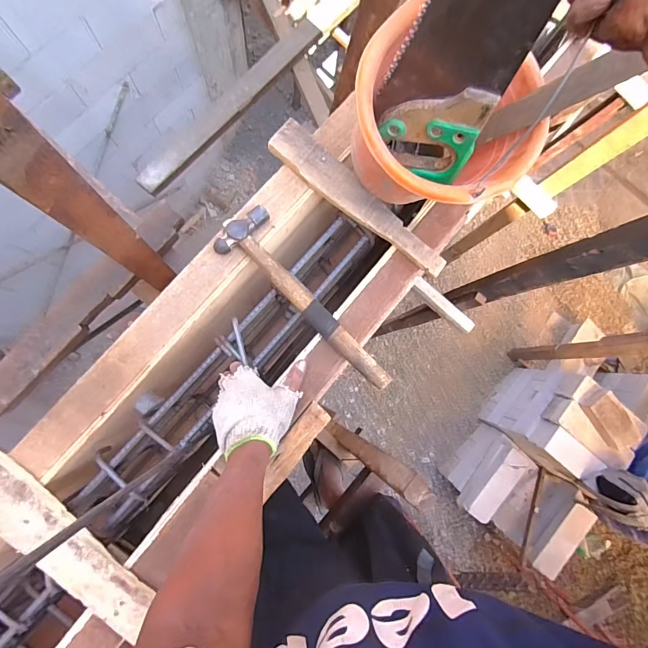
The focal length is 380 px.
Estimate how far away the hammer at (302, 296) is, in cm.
55.7
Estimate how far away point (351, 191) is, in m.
0.586
